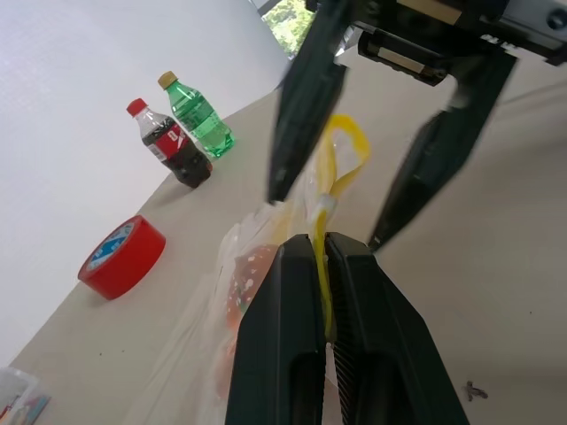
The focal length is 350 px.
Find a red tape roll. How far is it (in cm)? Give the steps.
Position in the image: (122, 258)
Edge pixels: (93, 288), (154, 228)
Apparent size = √((154 - 93)² + (288 - 228)²) = 86 px
Actual size ≈ 10.7 cm
Depth = focal length × actual size / apparent size = 350 × 10.7 / 86 = 43.5 cm
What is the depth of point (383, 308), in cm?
6.7
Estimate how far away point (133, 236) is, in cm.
44.9
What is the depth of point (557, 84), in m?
0.22
